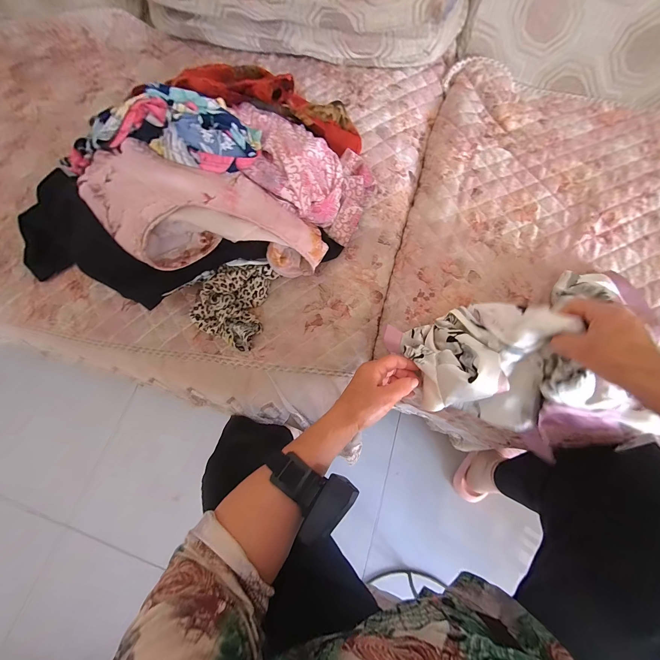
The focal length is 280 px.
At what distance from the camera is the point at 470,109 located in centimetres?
58.2

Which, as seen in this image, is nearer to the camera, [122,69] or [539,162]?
[539,162]

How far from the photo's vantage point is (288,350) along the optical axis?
438mm

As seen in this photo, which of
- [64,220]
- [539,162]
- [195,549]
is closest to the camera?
[195,549]

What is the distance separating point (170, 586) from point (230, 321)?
30.3 cm

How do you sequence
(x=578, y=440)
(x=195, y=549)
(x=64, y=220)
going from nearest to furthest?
(x=195, y=549) → (x=578, y=440) → (x=64, y=220)

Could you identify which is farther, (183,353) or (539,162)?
(539,162)

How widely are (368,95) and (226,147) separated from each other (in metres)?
0.397

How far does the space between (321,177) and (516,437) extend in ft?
1.654

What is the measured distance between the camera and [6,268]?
50.1cm

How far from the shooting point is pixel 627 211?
485mm

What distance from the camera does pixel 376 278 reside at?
0.483 metres

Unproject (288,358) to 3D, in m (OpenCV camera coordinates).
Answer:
(-0.065, 0.044, 0.436)

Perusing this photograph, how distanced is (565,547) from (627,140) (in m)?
0.731

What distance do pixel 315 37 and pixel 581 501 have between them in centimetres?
93.7

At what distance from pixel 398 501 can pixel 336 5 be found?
1080mm

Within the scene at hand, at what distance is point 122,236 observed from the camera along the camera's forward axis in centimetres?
33.4

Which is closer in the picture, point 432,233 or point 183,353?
point 183,353

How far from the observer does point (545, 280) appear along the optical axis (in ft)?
1.455

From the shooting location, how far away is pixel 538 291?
0.440 m

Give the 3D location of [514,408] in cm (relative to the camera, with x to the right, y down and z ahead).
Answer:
(25.2, 10.7, 38.4)

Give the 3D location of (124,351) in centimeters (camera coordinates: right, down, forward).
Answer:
(-33.9, 3.6, 46.2)

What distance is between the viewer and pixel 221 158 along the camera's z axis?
1.175ft
